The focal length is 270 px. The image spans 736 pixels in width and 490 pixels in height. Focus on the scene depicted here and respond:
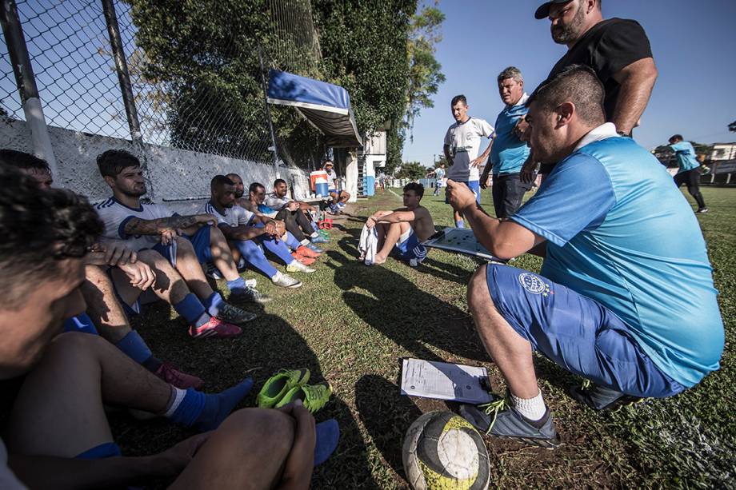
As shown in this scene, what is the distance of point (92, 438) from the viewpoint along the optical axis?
0.95 meters

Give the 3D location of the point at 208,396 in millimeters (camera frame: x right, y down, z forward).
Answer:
(-929, 885, 1575)

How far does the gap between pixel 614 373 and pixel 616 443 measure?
1.60 ft

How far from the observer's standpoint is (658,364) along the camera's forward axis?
122 cm

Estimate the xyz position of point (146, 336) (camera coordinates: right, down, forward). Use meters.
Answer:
(-1.98, 0.81, 2.41)

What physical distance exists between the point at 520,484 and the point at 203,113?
5966 millimetres

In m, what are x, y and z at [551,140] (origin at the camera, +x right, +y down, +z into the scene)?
(1.03, -0.59, 1.52)

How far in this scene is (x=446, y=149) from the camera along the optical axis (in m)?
5.76

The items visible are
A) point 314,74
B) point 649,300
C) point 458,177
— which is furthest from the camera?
point 314,74

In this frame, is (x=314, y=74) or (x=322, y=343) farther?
(x=314, y=74)

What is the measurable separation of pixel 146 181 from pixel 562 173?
4258mm

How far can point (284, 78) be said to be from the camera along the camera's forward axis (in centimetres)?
646

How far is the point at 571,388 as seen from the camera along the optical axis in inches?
69.1

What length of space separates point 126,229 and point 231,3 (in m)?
5.65

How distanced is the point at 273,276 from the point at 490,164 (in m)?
3.58

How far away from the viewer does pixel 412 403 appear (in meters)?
1.70

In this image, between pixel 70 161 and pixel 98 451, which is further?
pixel 70 161

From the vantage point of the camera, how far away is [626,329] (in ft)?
4.26

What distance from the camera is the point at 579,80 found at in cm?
140

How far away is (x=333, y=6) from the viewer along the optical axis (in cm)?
1013

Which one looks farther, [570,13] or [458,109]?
[458,109]

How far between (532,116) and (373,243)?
9.82ft

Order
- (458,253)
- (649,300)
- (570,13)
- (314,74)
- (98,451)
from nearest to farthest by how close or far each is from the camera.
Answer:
(98,451), (649,300), (570,13), (458,253), (314,74)
